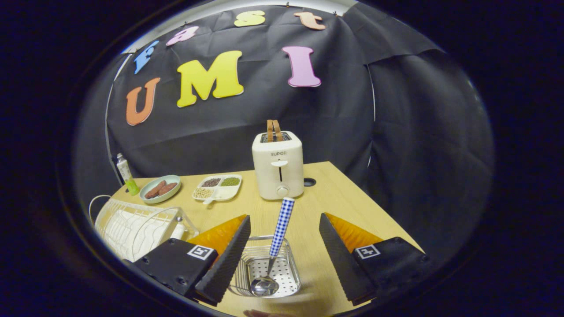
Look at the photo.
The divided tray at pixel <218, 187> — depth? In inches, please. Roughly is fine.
16 inches

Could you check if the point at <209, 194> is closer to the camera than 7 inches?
no

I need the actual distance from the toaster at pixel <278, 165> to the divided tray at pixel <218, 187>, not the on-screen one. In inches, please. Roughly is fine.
10 inches

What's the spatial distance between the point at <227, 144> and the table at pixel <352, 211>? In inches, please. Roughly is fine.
22 inches

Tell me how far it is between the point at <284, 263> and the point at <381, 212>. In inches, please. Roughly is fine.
10 inches

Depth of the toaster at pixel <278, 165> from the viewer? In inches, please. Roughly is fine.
12 inches

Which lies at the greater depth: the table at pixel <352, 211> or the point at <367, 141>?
the point at <367, 141>

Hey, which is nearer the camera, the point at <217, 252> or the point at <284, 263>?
the point at <217, 252>

